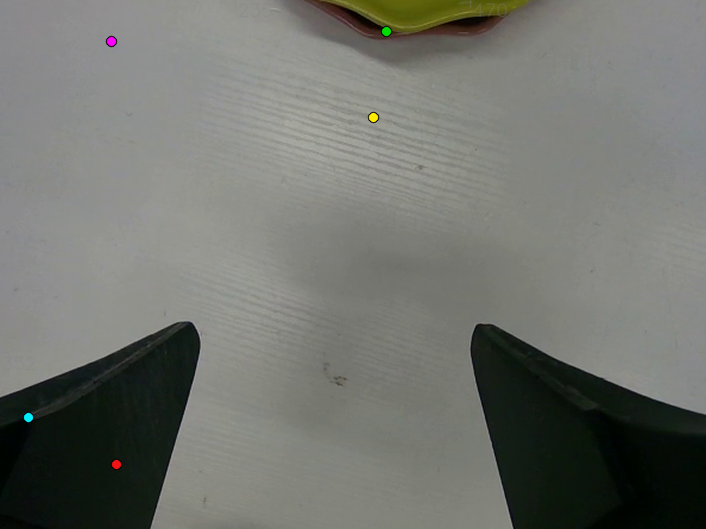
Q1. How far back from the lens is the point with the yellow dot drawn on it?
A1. 249 millimeters

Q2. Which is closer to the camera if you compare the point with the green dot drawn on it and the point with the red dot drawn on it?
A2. The point with the red dot drawn on it

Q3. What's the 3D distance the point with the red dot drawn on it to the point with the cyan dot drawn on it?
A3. 29 millimeters

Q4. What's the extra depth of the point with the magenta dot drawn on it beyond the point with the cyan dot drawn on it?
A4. 173 millimeters

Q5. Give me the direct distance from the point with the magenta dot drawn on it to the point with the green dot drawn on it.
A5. 147 millimeters

